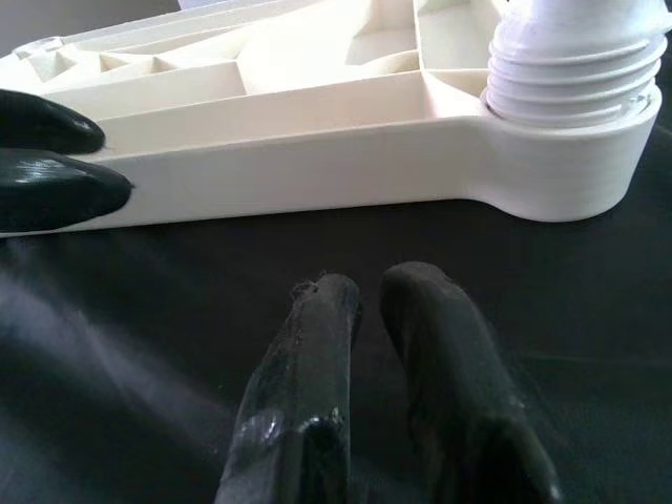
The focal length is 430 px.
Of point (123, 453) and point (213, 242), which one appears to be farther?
point (213, 242)

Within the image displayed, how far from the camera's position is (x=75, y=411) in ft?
0.419

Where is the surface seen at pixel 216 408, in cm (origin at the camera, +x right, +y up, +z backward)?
(-3.2, -4.4, -11.5)

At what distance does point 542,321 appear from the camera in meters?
0.111

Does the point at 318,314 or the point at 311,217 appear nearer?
the point at 318,314

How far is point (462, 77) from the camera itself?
0.145 meters

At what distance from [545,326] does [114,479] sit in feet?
0.390

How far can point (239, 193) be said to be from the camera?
0.500 feet

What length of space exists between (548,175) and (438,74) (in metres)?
0.052

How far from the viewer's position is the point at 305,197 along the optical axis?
0.147 metres

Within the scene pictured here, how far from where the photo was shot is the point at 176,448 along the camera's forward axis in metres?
0.112

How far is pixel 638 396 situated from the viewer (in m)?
0.098

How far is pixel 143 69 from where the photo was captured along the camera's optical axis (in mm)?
218

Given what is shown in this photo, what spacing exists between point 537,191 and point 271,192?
3.48 inches

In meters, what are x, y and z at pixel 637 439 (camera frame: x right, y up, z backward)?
(0.065, -0.041, -0.091)

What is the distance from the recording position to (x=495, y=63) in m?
0.120

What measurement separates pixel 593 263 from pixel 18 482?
0.173 meters

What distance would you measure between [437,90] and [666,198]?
0.087 meters

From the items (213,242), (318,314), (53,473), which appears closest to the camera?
(318,314)

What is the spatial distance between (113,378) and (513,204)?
0.136 m

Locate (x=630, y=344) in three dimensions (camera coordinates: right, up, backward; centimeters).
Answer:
(7.3, -2.4, -10.4)

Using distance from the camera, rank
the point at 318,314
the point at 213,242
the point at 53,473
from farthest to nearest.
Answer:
the point at 213,242, the point at 53,473, the point at 318,314
